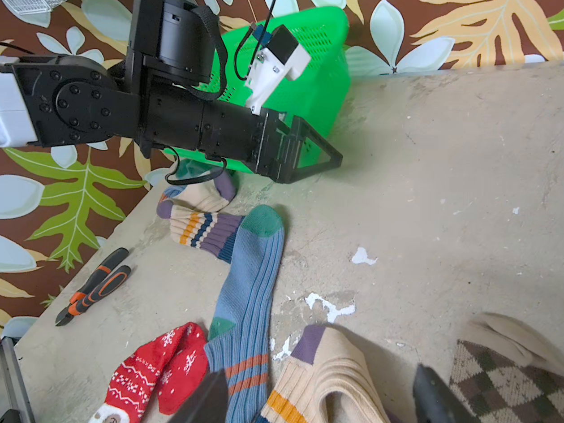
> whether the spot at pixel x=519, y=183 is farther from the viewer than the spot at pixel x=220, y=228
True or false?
false
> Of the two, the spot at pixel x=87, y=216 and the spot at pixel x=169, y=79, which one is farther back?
the spot at pixel x=87, y=216
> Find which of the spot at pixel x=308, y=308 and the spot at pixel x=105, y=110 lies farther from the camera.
the spot at pixel x=308, y=308
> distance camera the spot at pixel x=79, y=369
48.1 cm
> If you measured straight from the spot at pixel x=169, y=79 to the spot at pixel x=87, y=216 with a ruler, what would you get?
52.7 cm
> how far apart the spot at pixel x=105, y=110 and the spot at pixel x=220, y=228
25.3 cm
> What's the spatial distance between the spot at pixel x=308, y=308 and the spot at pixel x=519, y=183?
26.0 cm
